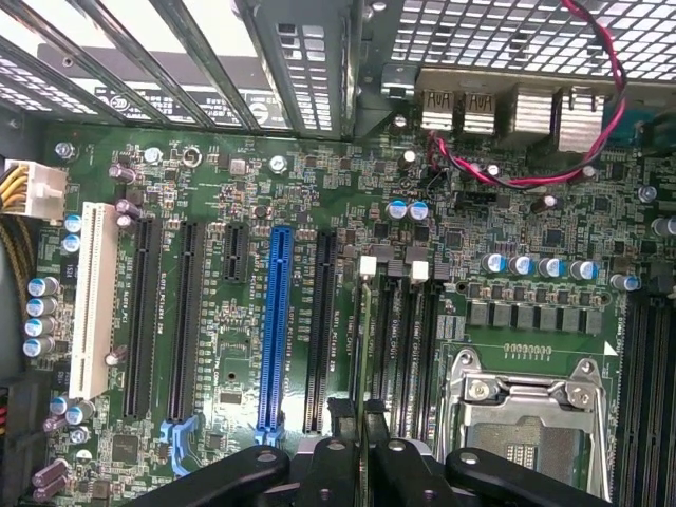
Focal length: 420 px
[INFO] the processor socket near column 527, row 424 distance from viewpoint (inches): 7.4
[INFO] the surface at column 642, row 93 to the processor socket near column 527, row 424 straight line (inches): 5.8
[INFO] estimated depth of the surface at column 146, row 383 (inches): 7.6
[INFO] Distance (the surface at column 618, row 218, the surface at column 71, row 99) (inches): 9.7
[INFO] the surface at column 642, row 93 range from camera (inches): 6.5
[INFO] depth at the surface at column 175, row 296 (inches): 7.6
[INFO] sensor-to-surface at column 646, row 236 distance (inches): 7.6
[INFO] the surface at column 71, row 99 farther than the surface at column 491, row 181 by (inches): 2.4
